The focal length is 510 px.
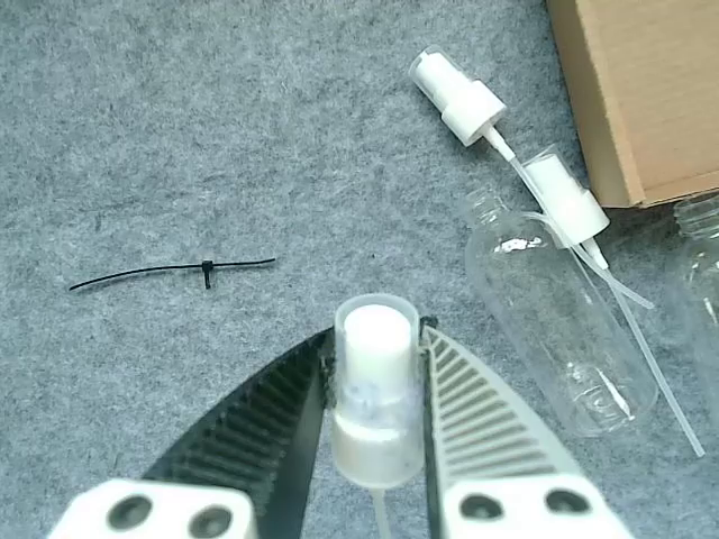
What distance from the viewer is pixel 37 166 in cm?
25.9

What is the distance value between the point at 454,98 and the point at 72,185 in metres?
0.19

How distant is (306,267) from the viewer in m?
0.25

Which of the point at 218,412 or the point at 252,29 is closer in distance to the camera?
the point at 218,412

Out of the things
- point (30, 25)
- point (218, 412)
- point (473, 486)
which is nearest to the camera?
point (473, 486)

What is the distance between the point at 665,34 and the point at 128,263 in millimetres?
266

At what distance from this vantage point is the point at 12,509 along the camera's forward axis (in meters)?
0.29

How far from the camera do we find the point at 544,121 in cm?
22.3

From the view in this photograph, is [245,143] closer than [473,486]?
No

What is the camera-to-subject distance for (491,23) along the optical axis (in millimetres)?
220

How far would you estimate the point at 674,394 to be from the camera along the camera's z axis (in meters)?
0.23

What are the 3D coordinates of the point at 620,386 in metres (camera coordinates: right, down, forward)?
(0.120, 0.054, 0.234)

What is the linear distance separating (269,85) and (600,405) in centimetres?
21.4

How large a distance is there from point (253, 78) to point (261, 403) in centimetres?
18.0

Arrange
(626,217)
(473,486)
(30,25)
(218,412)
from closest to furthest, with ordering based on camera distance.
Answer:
(473,486), (218,412), (626,217), (30,25)

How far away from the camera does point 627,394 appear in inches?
9.20

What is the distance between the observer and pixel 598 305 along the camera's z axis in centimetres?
23.1

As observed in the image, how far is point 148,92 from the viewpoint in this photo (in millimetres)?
246

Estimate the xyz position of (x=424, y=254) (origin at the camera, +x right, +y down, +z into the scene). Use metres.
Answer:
(0.031, -0.007, 0.238)

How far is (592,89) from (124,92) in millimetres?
209

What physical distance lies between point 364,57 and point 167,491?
0.663 feet

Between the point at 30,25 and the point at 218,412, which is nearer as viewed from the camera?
the point at 218,412

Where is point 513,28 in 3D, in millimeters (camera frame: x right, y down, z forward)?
(67, -103, 219)
